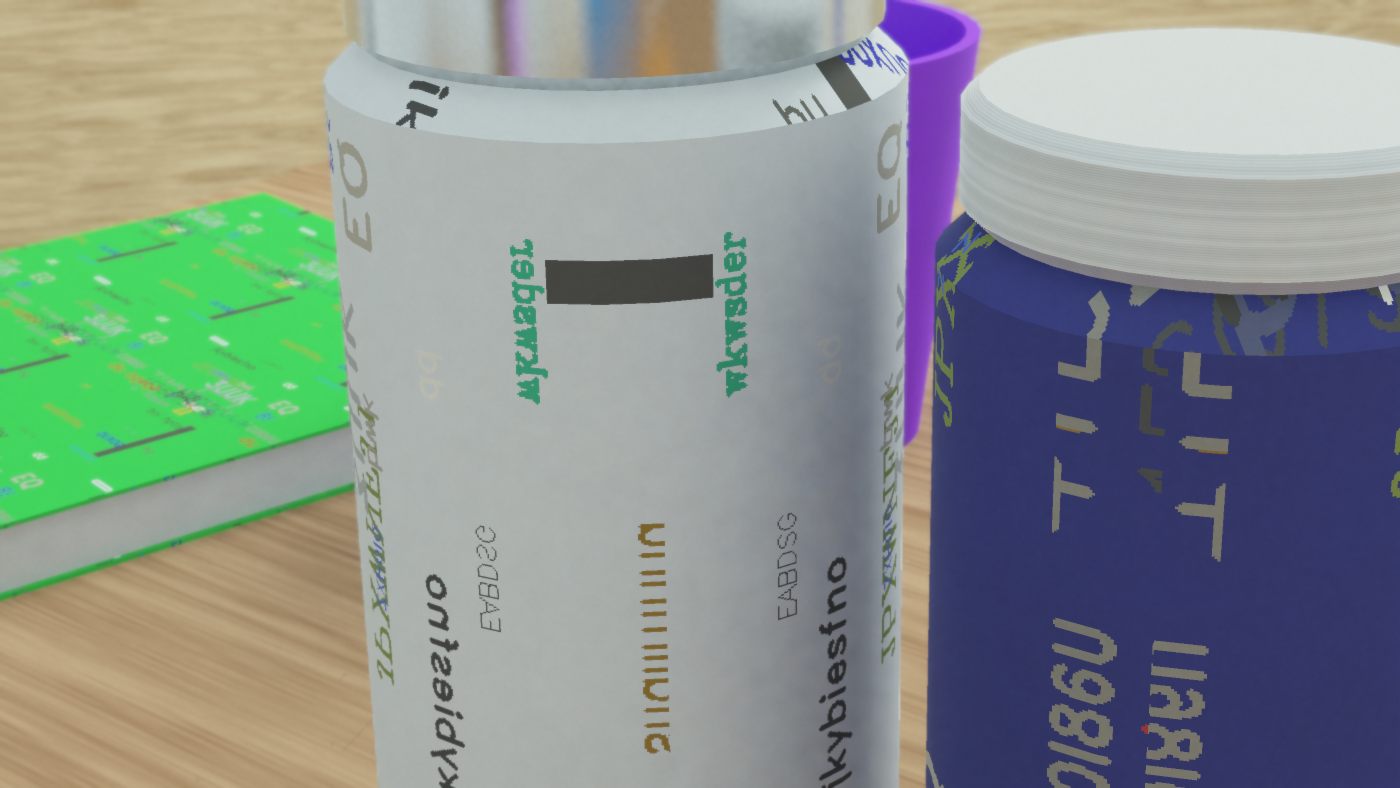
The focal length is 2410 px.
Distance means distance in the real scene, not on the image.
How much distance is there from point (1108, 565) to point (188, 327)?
1.124 feet

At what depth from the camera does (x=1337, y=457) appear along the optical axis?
0.252 metres

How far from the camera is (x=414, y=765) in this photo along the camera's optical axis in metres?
0.330

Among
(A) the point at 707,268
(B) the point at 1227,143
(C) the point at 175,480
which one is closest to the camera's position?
(B) the point at 1227,143

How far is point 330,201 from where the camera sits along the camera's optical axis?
706mm

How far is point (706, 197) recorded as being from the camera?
0.287 meters

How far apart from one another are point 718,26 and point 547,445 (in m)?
0.056

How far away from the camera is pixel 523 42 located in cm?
28.3

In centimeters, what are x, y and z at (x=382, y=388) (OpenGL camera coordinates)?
(-4.1, 0.1, -31.0)

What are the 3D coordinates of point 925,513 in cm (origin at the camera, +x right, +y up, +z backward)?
(4.6, -2.4, -49.3)

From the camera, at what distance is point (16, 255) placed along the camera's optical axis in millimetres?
613

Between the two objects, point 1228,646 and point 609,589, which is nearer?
point 1228,646

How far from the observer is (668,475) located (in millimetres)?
299

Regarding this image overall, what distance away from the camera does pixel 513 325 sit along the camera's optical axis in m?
0.293

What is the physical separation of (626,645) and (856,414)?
1.65 inches

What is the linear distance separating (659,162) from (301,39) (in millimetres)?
3061

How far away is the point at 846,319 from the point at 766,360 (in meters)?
0.013

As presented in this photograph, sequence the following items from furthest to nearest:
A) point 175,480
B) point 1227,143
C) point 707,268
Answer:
point 175,480 → point 707,268 → point 1227,143

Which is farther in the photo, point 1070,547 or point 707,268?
point 707,268

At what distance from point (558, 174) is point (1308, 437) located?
0.302 feet

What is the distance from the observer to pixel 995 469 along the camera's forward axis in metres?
0.268

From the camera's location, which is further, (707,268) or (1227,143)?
(707,268)

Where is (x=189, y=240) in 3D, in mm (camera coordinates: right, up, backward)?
(-132, 40, -622)
